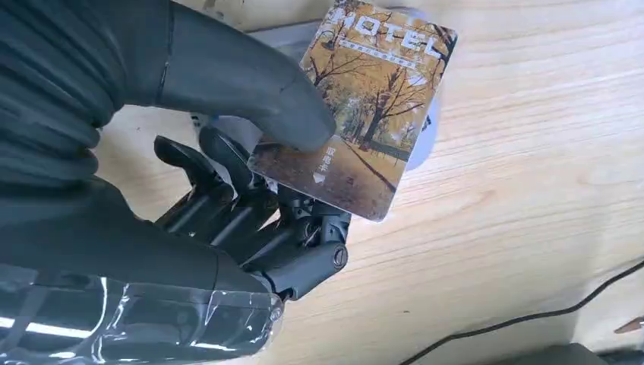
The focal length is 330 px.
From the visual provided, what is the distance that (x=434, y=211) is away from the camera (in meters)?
0.25

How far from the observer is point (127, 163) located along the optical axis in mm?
195

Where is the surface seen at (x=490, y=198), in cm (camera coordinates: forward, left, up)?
(25.1, -12.8, -1.0)

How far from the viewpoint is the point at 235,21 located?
0.17 metres

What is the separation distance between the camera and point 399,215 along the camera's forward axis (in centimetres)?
24.8

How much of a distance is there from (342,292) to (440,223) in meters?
0.10

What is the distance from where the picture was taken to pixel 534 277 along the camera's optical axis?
31.1 centimetres

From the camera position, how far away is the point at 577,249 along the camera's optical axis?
299 millimetres

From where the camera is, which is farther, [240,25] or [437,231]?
[437,231]

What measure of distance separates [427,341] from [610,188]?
0.21 metres

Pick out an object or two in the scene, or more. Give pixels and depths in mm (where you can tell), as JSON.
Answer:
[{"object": "hotel card", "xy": [365, 121]}, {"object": "small pale round sensor", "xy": [282, 33], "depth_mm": 168}]

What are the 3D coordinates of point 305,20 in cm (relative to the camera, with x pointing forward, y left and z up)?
(17.2, 0.9, 8.6)

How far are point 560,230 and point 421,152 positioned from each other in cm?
17.1

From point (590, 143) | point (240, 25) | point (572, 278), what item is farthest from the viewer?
point (572, 278)

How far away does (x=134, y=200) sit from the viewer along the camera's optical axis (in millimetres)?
209

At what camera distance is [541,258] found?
298mm

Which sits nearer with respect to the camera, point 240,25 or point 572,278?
point 240,25

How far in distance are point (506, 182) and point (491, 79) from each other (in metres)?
0.08
